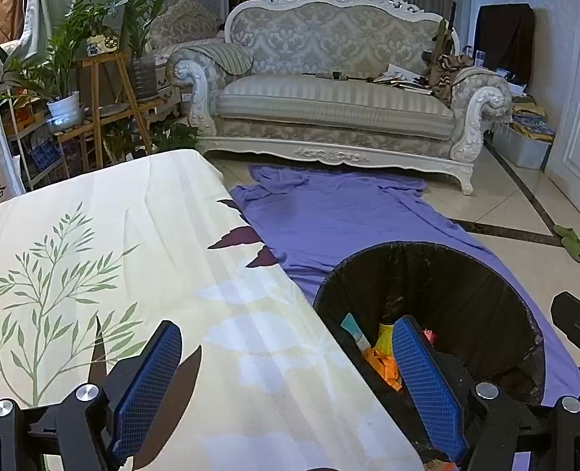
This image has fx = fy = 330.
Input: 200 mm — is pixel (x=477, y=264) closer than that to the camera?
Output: No.
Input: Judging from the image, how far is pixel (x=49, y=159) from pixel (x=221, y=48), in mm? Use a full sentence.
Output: The distance from pixel (x=49, y=159) to pixel (x=221, y=48) is 1167 mm.
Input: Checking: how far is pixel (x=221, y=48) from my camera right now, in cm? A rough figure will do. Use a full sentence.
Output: The camera is separated from pixel (x=221, y=48) by 172 cm.
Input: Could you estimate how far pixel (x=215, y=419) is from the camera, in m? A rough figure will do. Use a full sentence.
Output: Pixel (x=215, y=419) lies at roughly 0.16 m from the camera.
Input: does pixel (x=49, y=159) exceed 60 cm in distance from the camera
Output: Yes.
